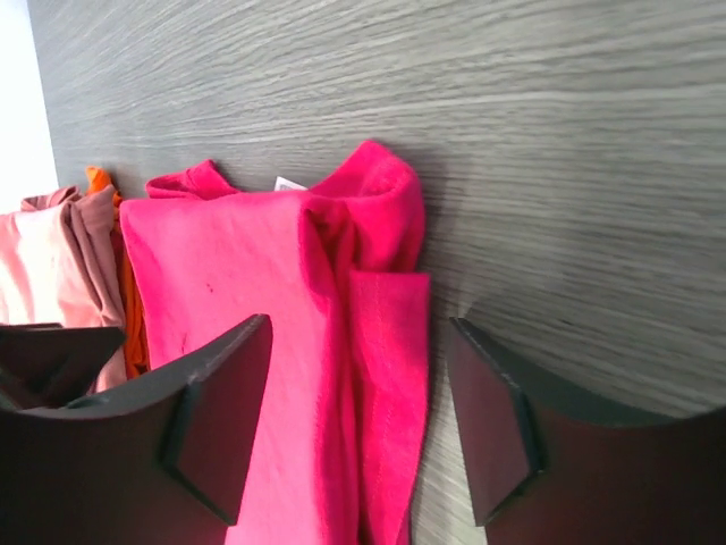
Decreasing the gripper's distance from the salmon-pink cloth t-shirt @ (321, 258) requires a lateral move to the left.
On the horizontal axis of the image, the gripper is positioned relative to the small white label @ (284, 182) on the right.
